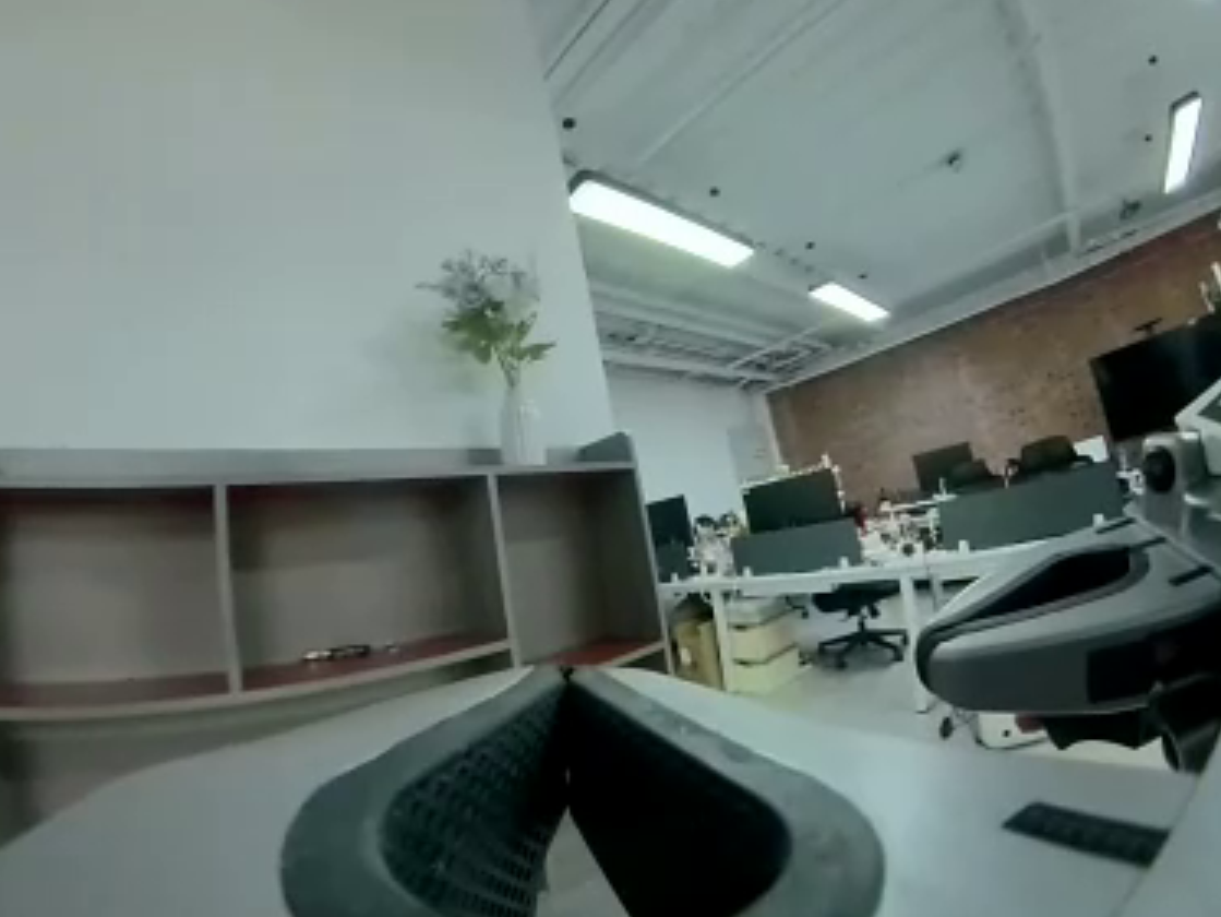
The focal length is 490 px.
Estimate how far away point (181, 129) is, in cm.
77.3
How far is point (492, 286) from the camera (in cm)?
80.7
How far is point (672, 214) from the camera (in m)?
2.80
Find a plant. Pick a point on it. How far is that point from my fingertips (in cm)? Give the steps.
Where the fingertips would meet: pixel (599, 661), depth ≈ 11.0 cm
Plant: pixel (489, 299), depth ≈ 79.1 cm
Ahead = object depth − fingertip depth = 79.1 − 11.0 = 68.1 cm
Right of the fingertips ≈ -13.3 cm
Down from the fingertips ≈ -27.5 cm
Distance = √(ahead² + right² + down²) = √(68.1² + (-13.3)² + (-27.5)²) = 74.6 cm
